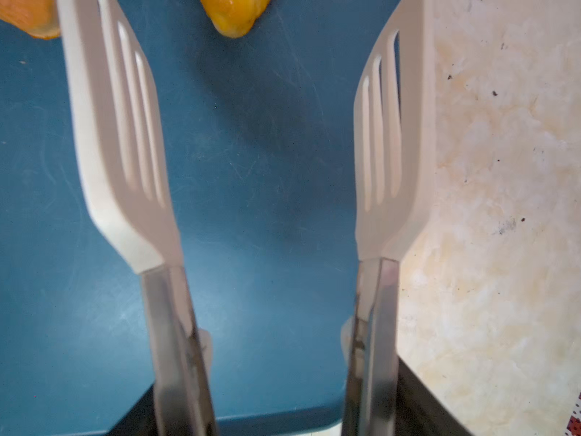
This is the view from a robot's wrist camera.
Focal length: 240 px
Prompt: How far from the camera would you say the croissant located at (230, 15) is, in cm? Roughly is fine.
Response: 12cm

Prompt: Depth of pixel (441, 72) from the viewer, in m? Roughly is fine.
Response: 0.19m

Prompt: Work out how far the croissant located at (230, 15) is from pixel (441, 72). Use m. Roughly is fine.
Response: 0.16m

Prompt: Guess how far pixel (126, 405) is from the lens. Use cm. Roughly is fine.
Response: 16cm

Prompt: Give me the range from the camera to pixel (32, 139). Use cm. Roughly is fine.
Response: 12cm

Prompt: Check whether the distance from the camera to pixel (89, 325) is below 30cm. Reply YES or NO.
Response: YES

